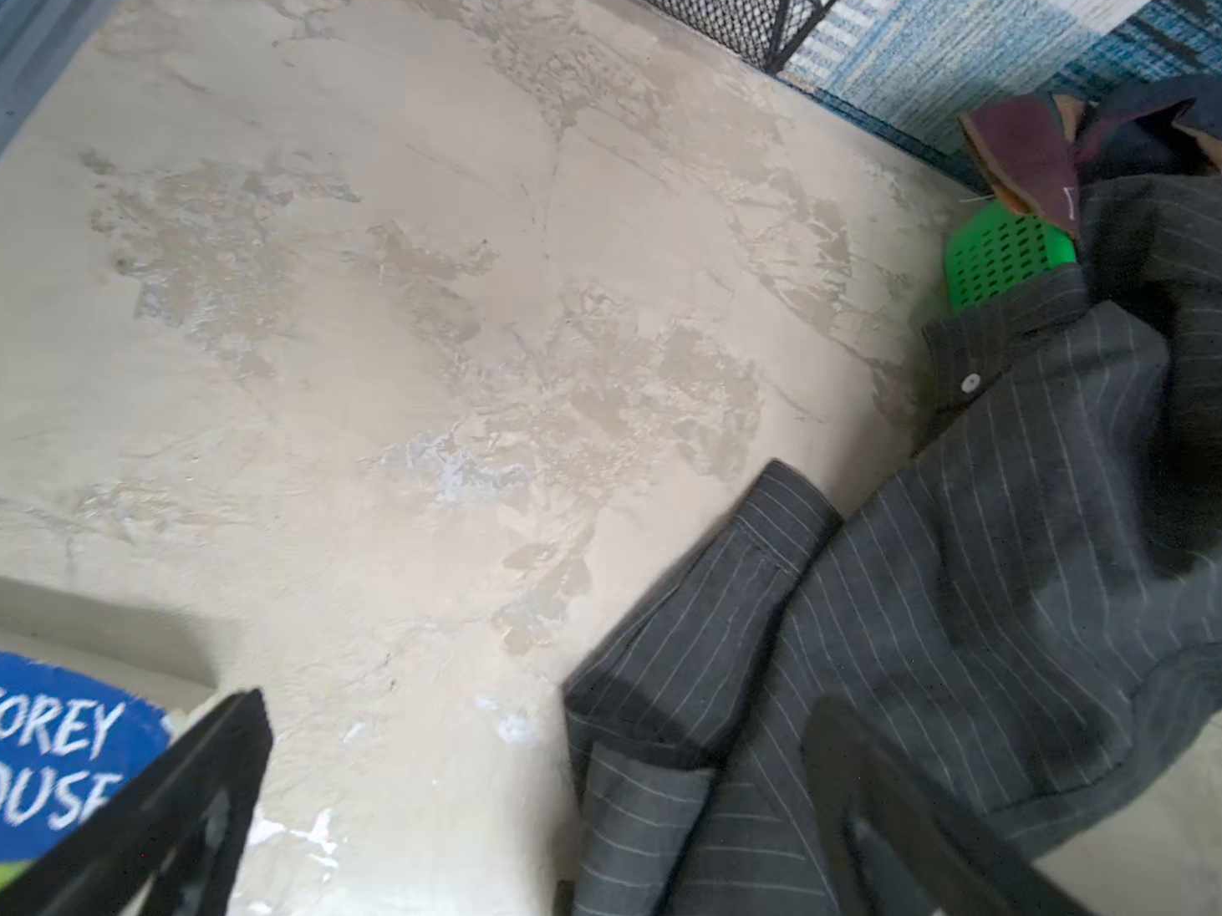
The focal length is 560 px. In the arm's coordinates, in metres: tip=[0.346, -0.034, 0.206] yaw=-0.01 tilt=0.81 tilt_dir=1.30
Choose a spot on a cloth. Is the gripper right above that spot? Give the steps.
Cloth: at (1109, 553)
Where the gripper would land: (424, 646)
Error right in the image: about 0.282 m
Error up in the image: about 0.035 m
Image right, in the arm's axes = (cos(yaw), sin(yaw)) = (cos(-0.01), sin(-0.01)) = (1.000, -0.010)
Image up, in the arm's axes = (-sin(yaw), cos(yaw)) = (0.010, 1.000)
Move = error right * image right + error up * image up = 0.282 * (1.000, -0.010) + 0.035 * (0.010, 1.000) = (0.282, 0.032) m
New position = tip + move = (0.346, -0.034) + (0.282, 0.032) = (0.628, -0.002) m
Distance to move = sqrt(0.282^2 + 0.032^2) = 0.284 m
Lined up (within 0.02 m)? 0.284 >= 0.02, so no
